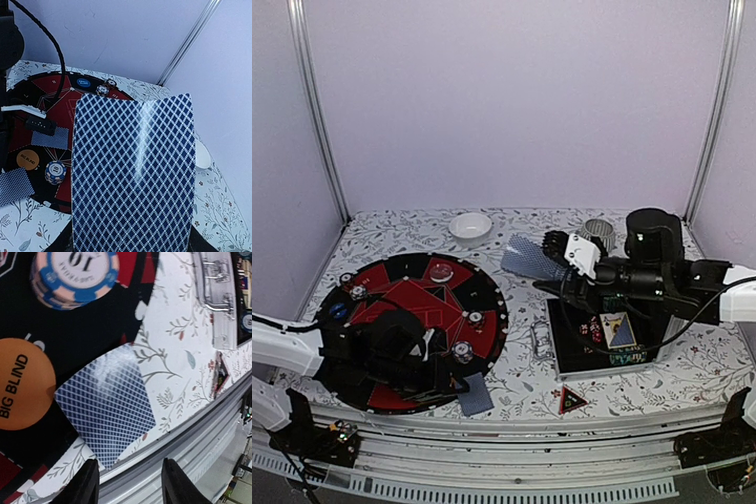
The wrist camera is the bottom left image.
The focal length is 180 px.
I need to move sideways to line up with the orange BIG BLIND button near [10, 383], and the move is 61 mm left.
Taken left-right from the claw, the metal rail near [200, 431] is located 105 mm right.
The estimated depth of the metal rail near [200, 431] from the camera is 249 mm.
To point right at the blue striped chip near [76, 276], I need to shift 23 mm left and 97 mm up.
